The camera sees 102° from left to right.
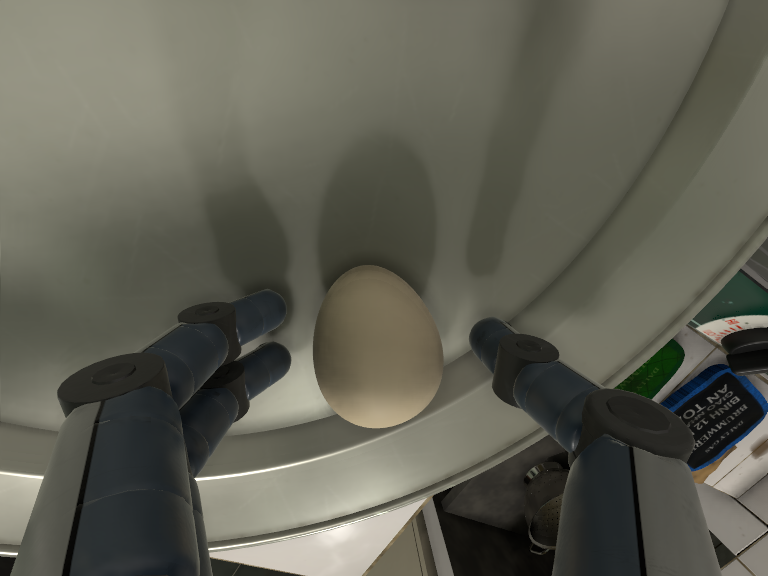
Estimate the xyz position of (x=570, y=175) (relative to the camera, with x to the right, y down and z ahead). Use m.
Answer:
(0.078, -0.047, 0.129)

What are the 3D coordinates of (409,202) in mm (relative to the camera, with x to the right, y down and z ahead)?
(10, -34, 125)

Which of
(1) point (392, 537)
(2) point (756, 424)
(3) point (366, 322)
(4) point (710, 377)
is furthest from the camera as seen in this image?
(2) point (756, 424)

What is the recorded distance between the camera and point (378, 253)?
0.131m

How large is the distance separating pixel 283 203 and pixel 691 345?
428mm

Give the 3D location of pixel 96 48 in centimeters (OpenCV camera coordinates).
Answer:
(-8.9, -7.4, 9.6)

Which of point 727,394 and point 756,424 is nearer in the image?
point 727,394

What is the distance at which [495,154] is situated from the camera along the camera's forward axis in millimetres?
123

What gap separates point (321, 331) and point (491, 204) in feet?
0.282

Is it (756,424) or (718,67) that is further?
(756,424)

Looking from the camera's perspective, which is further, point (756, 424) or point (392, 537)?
point (756, 424)

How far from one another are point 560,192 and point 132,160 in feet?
0.538

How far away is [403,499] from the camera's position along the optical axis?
0.158 metres

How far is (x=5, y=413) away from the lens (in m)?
0.135

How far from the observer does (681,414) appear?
351 millimetres

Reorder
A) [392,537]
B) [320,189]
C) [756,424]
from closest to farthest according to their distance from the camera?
[320,189], [392,537], [756,424]

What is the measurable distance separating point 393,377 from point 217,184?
0.306 ft

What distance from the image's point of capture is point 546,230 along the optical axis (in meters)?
0.137

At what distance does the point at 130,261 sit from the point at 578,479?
6.13 inches

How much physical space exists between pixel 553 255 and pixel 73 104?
18.8cm

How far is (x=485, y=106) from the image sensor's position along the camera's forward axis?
0.380 ft

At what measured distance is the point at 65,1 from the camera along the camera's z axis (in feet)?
0.300

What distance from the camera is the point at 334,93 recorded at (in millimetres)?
108
